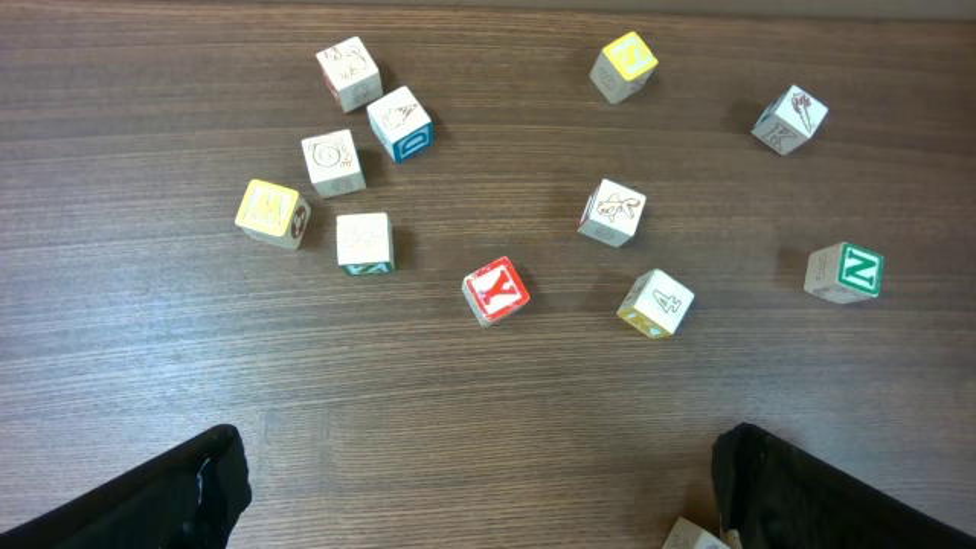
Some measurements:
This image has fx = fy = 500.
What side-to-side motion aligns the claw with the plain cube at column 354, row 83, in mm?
For the plain cube at column 354, row 83: 86 mm to the left.
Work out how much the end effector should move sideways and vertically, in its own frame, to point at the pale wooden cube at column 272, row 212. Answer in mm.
The alignment correction needed for the pale wooden cube at column 272, row 212 in the gripper frame is 127 mm to the left and 22 mm down.
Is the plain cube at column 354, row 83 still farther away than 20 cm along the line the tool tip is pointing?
Yep
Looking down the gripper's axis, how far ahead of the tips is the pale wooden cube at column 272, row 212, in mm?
Around 205 mm forward.
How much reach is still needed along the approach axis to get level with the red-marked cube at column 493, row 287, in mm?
188 mm from the fingertips.
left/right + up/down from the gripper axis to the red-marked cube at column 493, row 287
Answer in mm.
To center the red-marked cube at column 493, row 287 on the tool axis, the gripper moves 3 mm to the right and 62 mm down.
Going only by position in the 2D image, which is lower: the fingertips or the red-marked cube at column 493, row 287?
In the 2D image, the fingertips appear lower than the red-marked cube at column 493, row 287.
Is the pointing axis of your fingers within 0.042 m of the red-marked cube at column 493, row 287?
Nope
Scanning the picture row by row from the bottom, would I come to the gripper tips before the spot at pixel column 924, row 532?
Nope.
